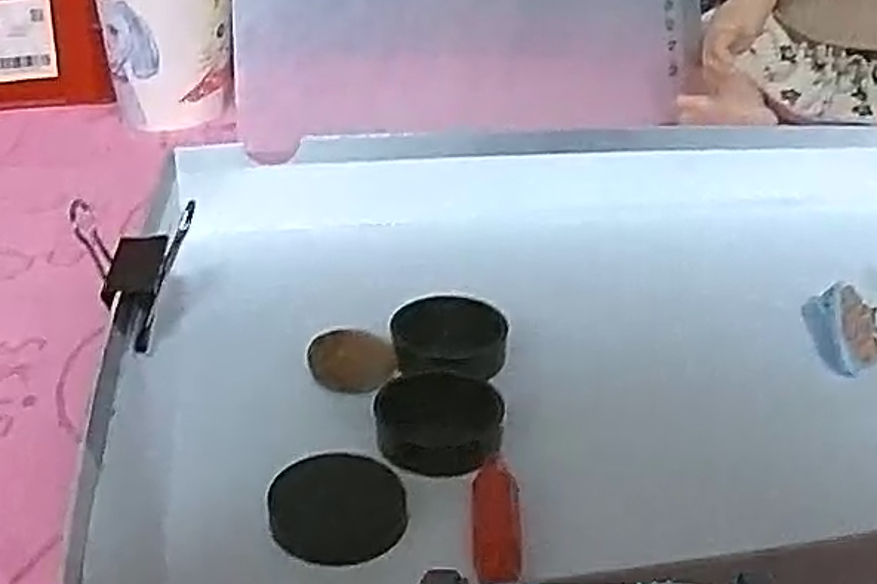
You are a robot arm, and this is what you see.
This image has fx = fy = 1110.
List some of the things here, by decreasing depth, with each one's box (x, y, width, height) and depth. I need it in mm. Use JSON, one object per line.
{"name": "black round cap", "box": [390, 295, 118, 86], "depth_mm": 317}
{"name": "brown round object", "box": [307, 329, 89, 65], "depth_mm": 297}
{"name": "black binder clip", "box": [70, 200, 126, 154], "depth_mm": 289}
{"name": "black round cap", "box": [375, 372, 130, 105], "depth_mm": 279}
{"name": "black round cap", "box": [267, 454, 140, 112], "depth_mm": 254}

